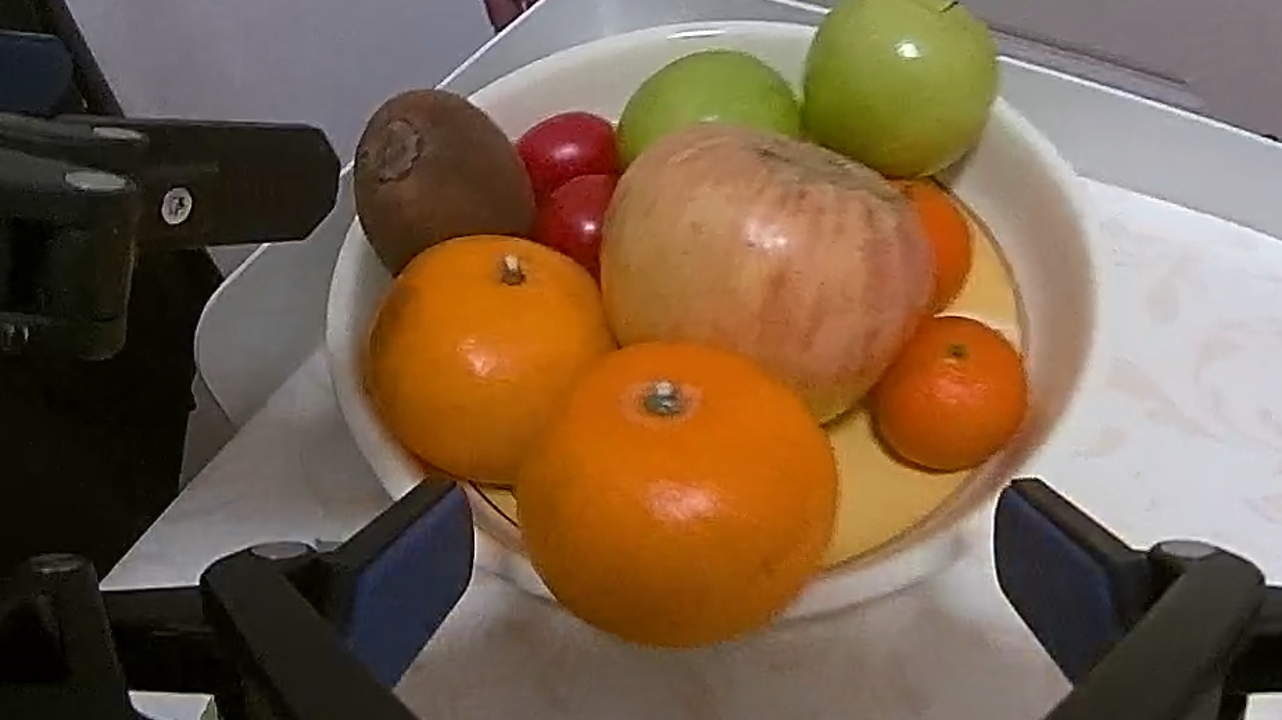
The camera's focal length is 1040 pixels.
Say which is more distant from the camera: the orange at (677, 497) or the green apple at (901, 71). Reply in plain English.

Depth comparison of the orange at (677, 497) and the green apple at (901, 71): the farther is the green apple.

Could you tell me the width of the orange at (677, 497) (centimetres)? Reply in plain English.

Measured across, the orange at (677, 497) comes to 5.3 centimeters.

